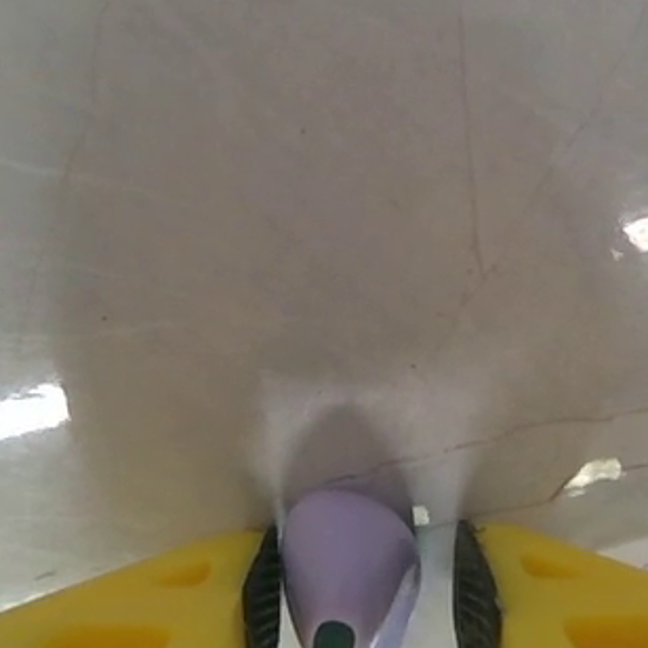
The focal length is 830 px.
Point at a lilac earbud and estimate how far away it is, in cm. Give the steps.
Pixel: (341, 575)
Opposite edges: (287, 596), (419, 579)
Size in the image = √((419 - 287)² + (596 - 579)²) = 133 px
Actual size ≈ 1.4 cm
Depth = focal length × actual size / size in the image = 830 × 1.4 / 133 = 8.7 cm
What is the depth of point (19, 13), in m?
0.062
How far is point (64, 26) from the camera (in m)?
0.063
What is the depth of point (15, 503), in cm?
8.6
